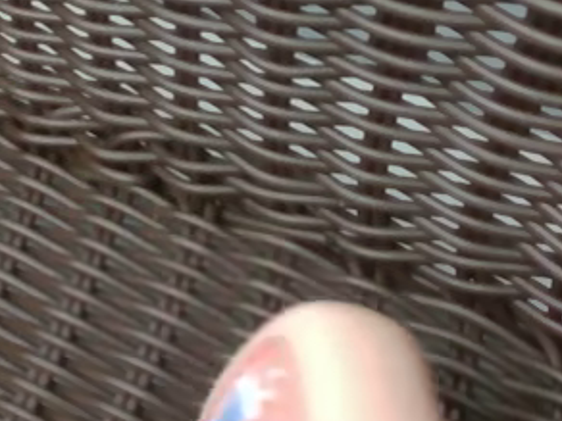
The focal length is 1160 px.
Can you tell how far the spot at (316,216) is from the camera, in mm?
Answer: 247 millimetres.
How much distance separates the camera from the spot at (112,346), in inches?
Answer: Maybe 9.6 inches.
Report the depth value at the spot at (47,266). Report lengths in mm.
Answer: Close to 251 millimetres.
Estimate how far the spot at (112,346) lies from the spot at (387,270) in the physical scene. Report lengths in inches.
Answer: Estimated: 2.4 inches.
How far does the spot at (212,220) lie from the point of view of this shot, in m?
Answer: The spot at (212,220) sits about 0.254 metres away.
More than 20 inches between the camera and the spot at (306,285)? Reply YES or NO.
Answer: NO
